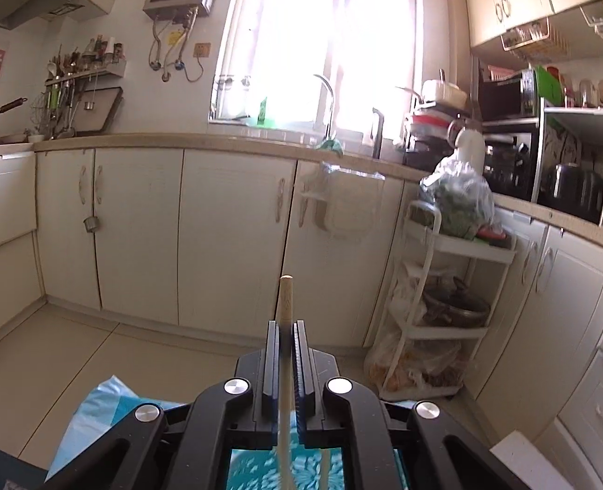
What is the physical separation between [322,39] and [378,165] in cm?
94.3

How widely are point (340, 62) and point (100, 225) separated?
1.381 m

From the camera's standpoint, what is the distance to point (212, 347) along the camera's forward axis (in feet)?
3.408

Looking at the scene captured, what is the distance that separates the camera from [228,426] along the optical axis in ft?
0.206

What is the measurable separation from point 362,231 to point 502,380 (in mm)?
698

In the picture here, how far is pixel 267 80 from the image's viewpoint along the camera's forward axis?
1301 mm

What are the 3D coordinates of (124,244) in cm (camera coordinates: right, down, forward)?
(-63.9, -0.7, 89.8)

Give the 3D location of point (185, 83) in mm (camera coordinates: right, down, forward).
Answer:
(-579, -839, 1216)

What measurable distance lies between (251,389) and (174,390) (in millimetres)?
916

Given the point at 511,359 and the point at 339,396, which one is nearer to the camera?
the point at 339,396

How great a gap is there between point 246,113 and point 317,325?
1.069 metres

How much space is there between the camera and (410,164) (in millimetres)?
1288

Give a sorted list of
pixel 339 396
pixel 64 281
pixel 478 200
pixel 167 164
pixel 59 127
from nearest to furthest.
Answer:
pixel 339 396, pixel 478 200, pixel 167 164, pixel 64 281, pixel 59 127

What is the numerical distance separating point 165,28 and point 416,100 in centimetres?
138.4

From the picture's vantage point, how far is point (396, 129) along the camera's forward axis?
1.408m

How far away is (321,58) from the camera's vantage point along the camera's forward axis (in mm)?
1291

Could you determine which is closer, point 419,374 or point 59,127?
point 419,374

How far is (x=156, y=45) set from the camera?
1114mm

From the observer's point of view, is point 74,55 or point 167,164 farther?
point 74,55

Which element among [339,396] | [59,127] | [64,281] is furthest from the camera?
[59,127]

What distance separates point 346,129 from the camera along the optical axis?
1.388 m

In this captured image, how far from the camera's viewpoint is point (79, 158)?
0.786 metres

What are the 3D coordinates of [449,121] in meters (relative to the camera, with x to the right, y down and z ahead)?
(0.636, -0.527, 1.027)
